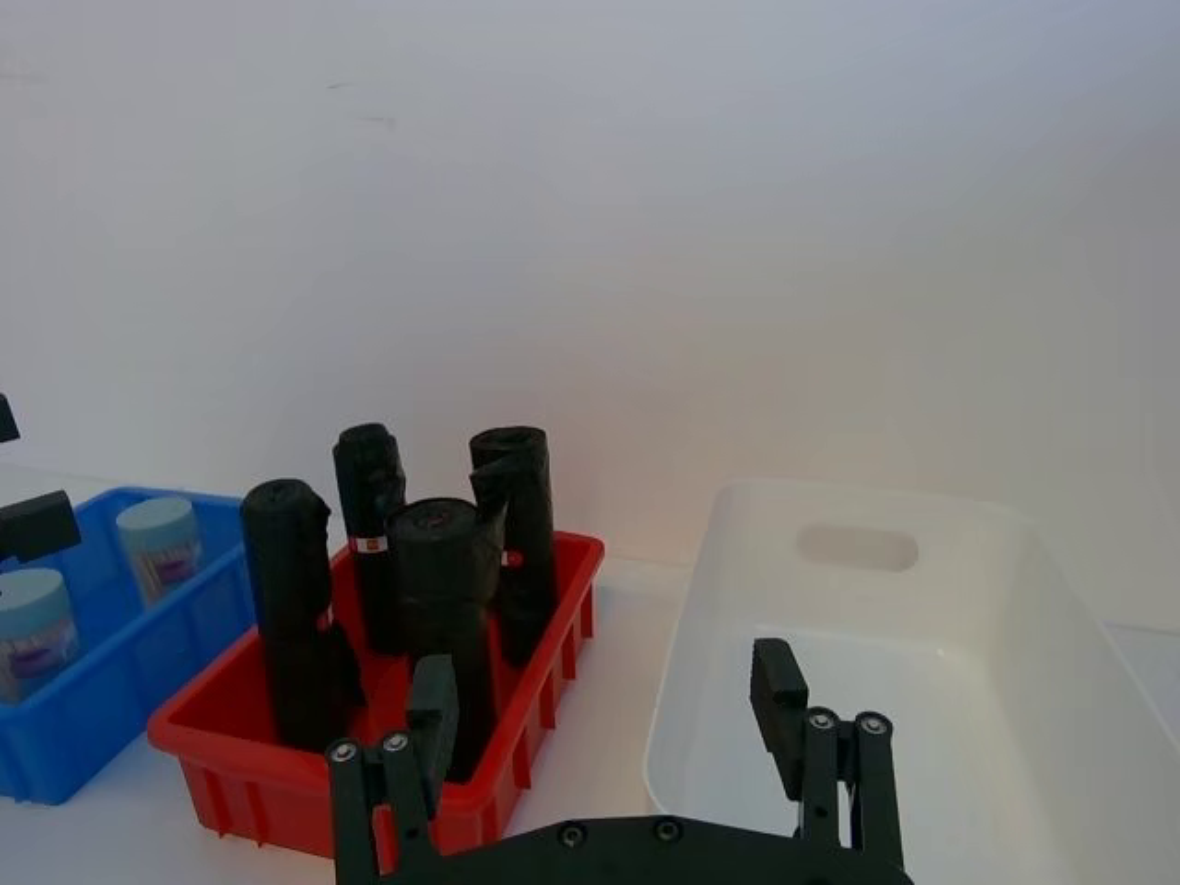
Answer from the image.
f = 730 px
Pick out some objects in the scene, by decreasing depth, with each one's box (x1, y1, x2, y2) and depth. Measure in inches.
- clear jar with lid: [116, 496, 201, 608]; 20.2 in
- black plastic bag roll: [334, 424, 406, 655]; 17.7 in
- black plastic bag roll: [470, 426, 559, 667]; 16.8 in
- blue plastic basket: [0, 487, 254, 804]; 16.8 in
- black plastic bag roll: [240, 479, 363, 752]; 15.6 in
- white plastic bin: [645, 481, 1180, 885]; 15.4 in
- red plastic basket: [148, 533, 605, 870]; 15.1 in
- black plastic bag roll: [389, 498, 503, 782]; 13.2 in

